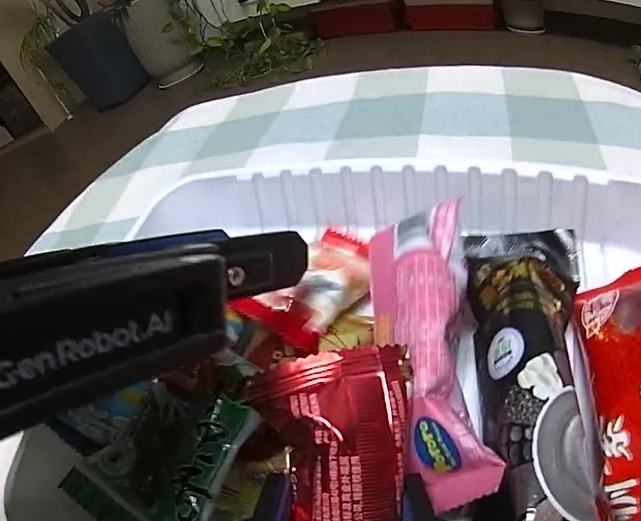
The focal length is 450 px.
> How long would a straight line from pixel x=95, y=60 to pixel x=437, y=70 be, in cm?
215.0 cm
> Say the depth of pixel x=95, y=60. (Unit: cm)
187.2 cm
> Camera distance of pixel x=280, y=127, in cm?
32.5 cm
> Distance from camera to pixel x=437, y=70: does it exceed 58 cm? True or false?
false
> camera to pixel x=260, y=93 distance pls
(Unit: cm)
38.9 cm
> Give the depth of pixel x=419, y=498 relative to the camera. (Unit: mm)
86 mm
